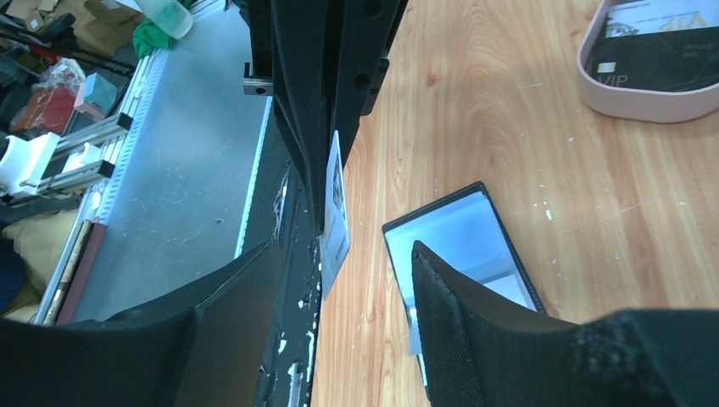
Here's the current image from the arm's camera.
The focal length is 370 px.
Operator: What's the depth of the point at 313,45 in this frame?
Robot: around 5.7 in
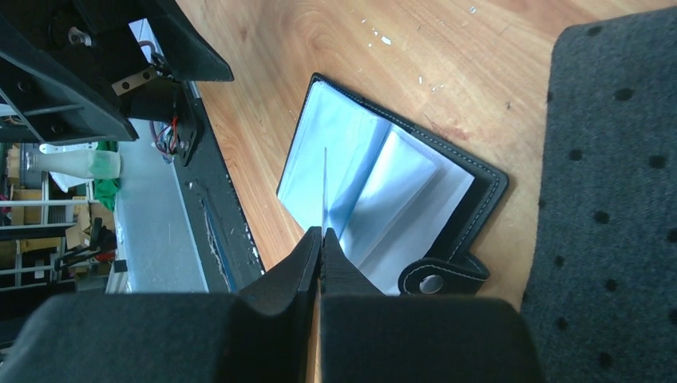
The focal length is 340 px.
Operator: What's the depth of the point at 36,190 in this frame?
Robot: around 142.5 in
